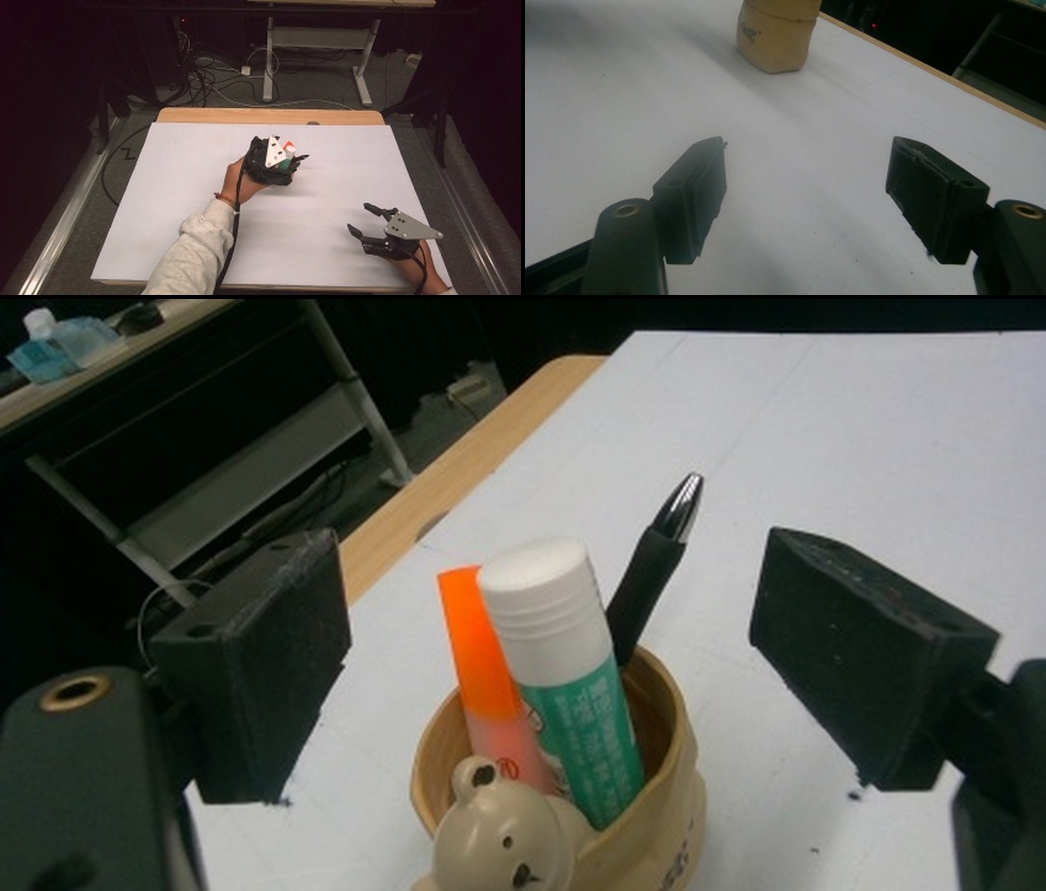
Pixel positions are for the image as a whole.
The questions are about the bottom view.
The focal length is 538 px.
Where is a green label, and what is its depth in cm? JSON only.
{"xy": [583, 741], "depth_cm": 12.5}
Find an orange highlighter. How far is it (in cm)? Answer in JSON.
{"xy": [482, 670], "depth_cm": 14.1}
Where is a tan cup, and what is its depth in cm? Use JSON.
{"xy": [659, 823], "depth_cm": 13.1}
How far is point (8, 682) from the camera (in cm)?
124.9
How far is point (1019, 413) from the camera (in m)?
0.271
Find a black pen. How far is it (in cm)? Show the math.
Position in the image: (647, 576)
Endpoints: (631, 556), (668, 574)
Size in the image = √((668 - 631)² + (574 - 556)²) = 41 px
True size ≈ 1.1 cm
Depth = focal length × true size / size in the image = 538 × 1.1 / 41 = 14.4 cm
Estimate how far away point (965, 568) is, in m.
0.222
